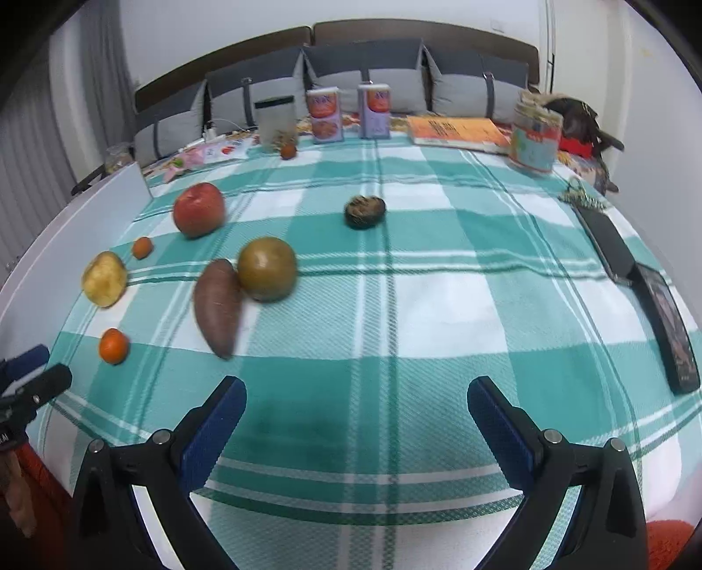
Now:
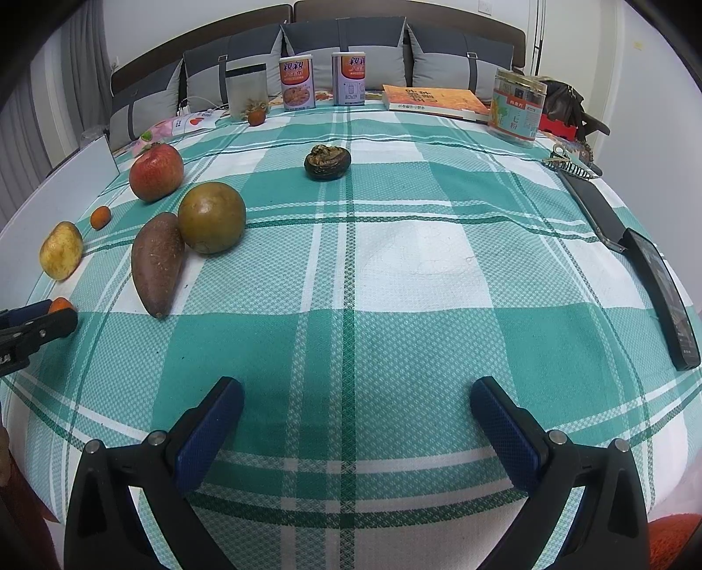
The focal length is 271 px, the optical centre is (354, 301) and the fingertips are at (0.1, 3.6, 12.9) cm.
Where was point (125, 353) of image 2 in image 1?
[191, 387]
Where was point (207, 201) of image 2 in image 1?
[266, 257]
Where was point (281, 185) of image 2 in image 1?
[324, 232]
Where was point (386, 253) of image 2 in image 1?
[422, 305]
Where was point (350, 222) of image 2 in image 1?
[389, 275]
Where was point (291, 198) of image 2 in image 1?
[334, 247]
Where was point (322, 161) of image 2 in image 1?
[361, 211]
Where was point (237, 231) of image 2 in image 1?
[291, 281]
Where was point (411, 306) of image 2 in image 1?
[442, 353]
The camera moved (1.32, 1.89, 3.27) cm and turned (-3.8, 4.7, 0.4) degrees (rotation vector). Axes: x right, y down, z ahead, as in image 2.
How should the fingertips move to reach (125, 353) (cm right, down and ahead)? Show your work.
Same point in image 1: (191, 387)
Lens distortion: too large to triangulate
Depth by eye ≈ 11.8 cm
Right of the camera ≈ -14.0 cm
Down from the camera ≈ 3.1 cm
Offset = (right, down, depth) - fingertips = (-14.0, 3.1, 11.8) - (0.1, 3.6, 12.9) = (-14.1, -0.5, -1.1) cm
Between the fingers? no
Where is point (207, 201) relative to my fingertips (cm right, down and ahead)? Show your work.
Same point in image 1: (266, 257)
Lens distortion: too large to triangulate
Depth by eye ≈ 14.1 cm
Right of the camera ≈ -9.1 cm
Down from the camera ≈ -6.2 cm
Offset = (right, down, depth) - fingertips = (-9.1, -6.2, 14.1) - (0.1, 3.6, 12.9) = (-9.2, -9.8, 1.2) cm
Between the fingers? no
